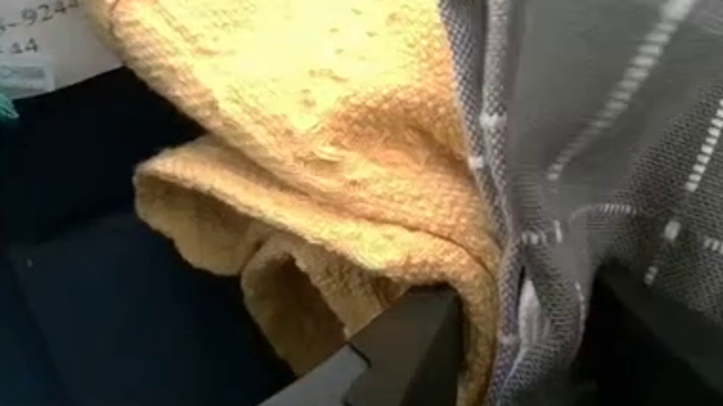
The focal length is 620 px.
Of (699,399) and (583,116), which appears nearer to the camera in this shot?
(699,399)

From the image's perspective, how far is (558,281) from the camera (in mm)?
94

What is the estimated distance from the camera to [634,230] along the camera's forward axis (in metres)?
0.107

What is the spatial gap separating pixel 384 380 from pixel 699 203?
0.070 m

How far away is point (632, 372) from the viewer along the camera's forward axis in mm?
79

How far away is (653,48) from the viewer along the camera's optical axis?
0.090 metres

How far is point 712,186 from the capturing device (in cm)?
10.0

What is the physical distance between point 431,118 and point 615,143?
3.6 centimetres

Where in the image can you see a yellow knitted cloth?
(295, 107)

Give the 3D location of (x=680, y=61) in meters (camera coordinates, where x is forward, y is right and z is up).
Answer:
(0.092, 0.051, 0.023)

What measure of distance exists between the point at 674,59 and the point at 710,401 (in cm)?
5.7

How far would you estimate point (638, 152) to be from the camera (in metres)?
0.101

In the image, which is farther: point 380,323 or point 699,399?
point 380,323

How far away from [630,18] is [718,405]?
5.8 cm

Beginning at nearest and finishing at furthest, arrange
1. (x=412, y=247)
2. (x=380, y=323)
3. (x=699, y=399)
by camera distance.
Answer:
1. (x=699, y=399)
2. (x=380, y=323)
3. (x=412, y=247)

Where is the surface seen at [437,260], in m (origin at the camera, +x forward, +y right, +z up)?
(0.103, 0.013, -0.010)

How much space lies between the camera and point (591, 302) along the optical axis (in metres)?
0.096

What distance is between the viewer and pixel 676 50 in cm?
9.1
